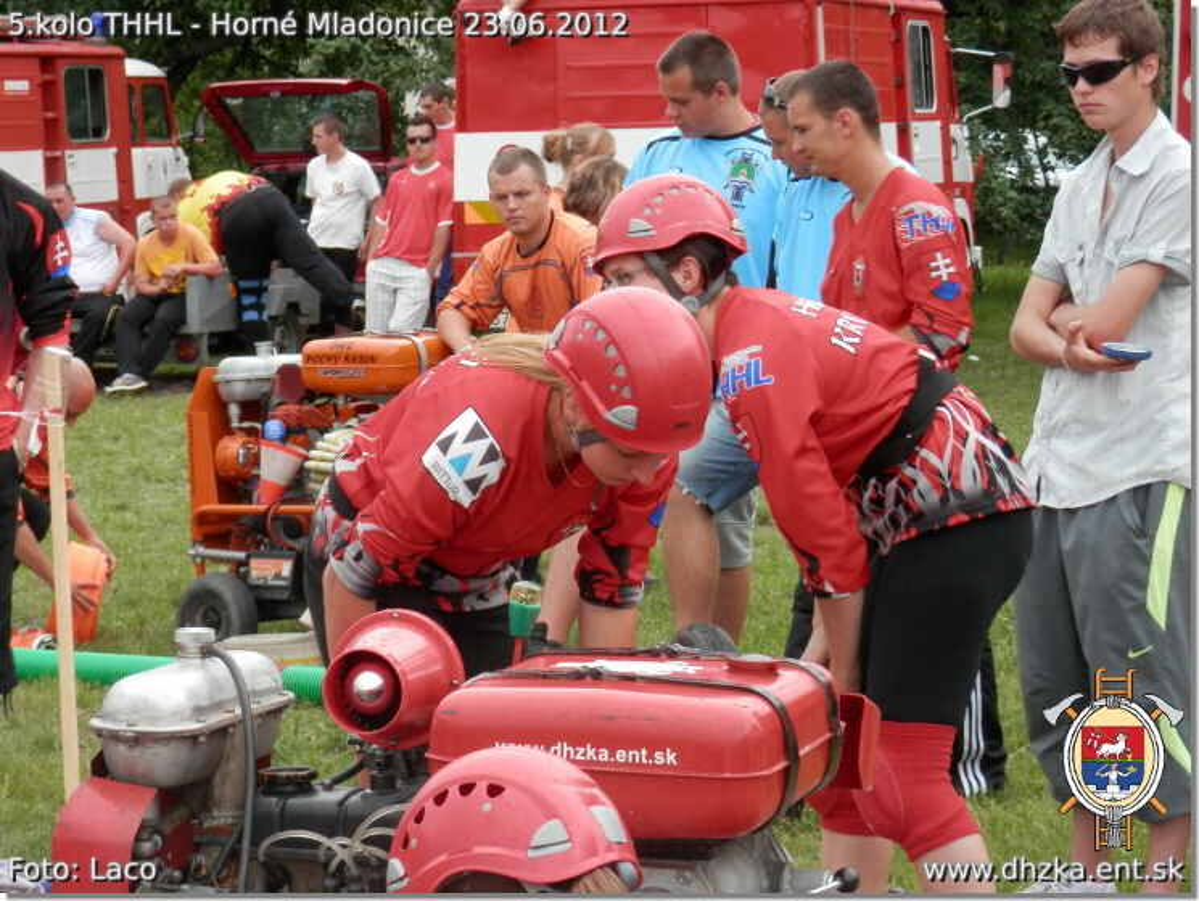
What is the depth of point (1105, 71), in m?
7.03
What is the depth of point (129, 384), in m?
20.95
